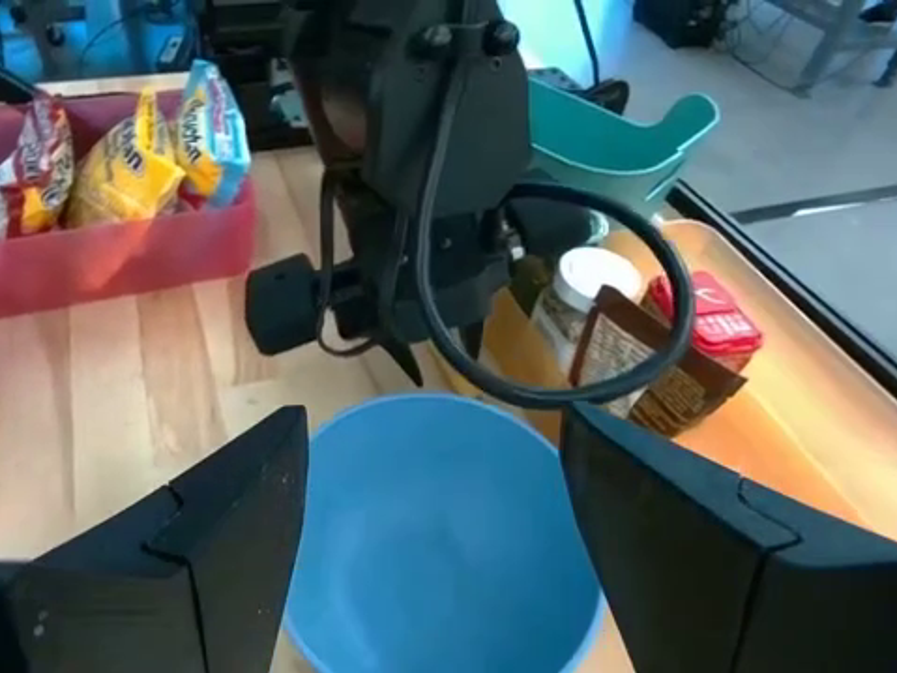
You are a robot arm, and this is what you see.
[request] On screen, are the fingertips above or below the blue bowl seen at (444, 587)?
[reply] Above.
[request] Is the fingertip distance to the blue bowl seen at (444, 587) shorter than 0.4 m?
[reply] Yes.
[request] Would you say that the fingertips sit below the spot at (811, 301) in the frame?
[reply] Yes.
